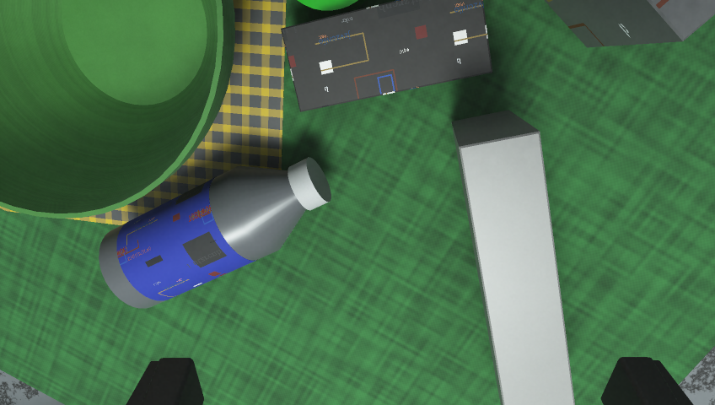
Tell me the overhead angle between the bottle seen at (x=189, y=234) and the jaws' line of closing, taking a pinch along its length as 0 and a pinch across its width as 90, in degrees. 27
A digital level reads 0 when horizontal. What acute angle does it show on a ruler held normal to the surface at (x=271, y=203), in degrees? 60
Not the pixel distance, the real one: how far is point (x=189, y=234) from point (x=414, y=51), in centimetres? 16.7
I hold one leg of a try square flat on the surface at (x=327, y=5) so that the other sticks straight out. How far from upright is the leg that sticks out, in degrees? 0
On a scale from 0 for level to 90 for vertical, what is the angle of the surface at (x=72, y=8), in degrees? 0
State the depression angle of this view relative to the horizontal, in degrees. 72
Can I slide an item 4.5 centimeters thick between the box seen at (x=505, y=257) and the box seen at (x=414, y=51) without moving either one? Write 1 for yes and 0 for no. 0
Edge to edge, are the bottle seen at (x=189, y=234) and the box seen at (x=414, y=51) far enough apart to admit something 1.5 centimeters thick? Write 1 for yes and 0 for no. 1
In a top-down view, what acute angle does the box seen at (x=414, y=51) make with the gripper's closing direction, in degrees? 12
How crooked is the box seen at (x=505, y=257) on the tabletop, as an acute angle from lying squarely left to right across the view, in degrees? 77
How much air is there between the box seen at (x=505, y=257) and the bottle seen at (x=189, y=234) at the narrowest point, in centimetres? 8.1
